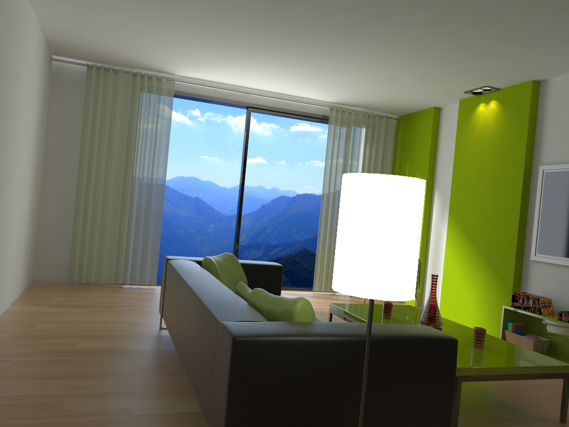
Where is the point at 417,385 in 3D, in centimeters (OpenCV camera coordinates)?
(55, 72, 205)

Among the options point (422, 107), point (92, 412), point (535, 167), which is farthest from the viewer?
point (422, 107)

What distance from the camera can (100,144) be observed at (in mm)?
5861

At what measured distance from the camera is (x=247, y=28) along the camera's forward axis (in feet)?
14.0

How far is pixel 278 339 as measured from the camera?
1852 millimetres

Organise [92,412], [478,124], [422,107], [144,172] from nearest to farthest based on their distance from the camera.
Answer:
[92,412] → [478,124] → [144,172] → [422,107]

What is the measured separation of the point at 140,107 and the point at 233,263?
9.62ft

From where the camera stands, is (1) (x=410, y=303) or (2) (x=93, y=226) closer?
(2) (x=93, y=226)

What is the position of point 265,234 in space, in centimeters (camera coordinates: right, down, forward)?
(-50, 56, 1292)

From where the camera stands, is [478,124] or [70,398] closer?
[70,398]

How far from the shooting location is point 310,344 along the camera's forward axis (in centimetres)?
189

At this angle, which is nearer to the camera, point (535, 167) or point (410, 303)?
point (535, 167)

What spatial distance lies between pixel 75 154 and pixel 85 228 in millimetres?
896

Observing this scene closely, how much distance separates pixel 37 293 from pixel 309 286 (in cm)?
846

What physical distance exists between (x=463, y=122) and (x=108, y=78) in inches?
168

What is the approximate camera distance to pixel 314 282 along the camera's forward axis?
6.85 meters

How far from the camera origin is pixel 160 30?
4.51 meters

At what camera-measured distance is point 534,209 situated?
4.91 metres

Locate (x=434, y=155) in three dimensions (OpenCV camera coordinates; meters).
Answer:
(1.97, -0.76, 6.48)

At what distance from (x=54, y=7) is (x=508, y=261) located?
192 inches

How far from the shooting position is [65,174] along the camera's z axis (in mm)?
5844

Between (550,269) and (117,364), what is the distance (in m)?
3.92

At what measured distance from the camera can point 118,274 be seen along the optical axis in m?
5.96
